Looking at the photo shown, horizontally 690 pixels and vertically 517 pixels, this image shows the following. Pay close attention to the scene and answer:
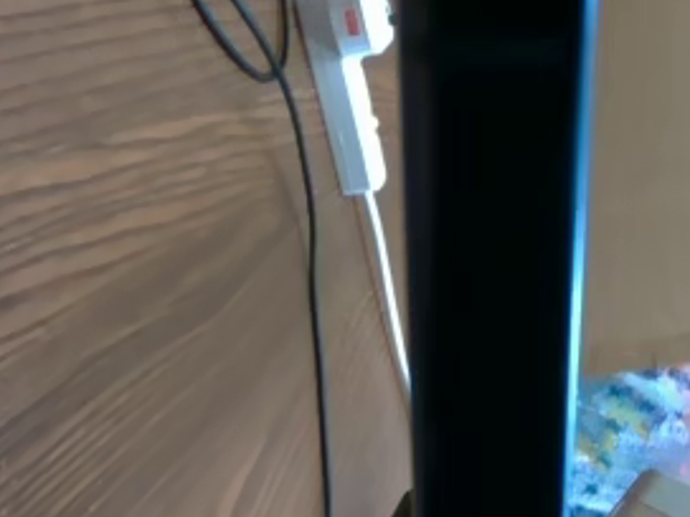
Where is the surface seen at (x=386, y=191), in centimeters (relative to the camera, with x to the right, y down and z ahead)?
(4.1, -6.2, 76.0)

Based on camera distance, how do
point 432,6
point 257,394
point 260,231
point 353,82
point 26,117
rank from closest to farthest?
point 432,6 → point 26,117 → point 257,394 → point 260,231 → point 353,82

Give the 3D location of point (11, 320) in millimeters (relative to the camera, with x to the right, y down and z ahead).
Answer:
(-99, 19, 274)

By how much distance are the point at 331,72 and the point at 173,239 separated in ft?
0.889

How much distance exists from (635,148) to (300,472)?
65.7cm

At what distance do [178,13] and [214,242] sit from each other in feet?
0.365

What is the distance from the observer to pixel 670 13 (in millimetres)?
894

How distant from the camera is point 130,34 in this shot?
0.370 m

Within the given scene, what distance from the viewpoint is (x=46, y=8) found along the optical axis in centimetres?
31.6

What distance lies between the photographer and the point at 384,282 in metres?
0.703

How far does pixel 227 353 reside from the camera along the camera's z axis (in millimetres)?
408

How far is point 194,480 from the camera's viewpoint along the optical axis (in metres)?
0.359

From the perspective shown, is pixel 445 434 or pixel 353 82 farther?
pixel 353 82

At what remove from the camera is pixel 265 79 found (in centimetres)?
51.1

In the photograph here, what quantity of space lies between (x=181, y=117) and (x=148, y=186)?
0.051 meters

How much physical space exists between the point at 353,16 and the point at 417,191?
1.855ft

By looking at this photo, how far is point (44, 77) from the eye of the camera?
1.011ft

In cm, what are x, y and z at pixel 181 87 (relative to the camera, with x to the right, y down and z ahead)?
(-7.4, -8.1, 40.6)

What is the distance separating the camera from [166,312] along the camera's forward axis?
0.361 metres

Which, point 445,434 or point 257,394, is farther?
point 257,394

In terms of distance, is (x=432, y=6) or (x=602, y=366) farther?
(x=602, y=366)

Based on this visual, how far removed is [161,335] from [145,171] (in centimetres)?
6.9

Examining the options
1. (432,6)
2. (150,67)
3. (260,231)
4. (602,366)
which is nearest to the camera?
(432,6)
